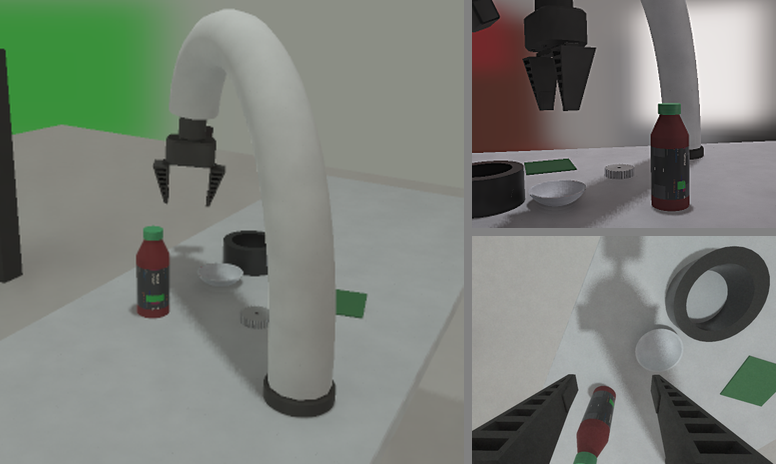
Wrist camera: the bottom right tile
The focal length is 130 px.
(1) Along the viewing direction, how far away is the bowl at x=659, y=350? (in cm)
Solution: 23.8
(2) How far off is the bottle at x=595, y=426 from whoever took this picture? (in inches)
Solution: 7.8
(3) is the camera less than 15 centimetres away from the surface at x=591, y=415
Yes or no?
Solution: No.
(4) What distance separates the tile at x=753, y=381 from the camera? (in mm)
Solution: 252
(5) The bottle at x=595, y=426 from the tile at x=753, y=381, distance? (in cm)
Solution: 29.7
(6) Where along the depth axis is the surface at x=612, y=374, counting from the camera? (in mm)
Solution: 270
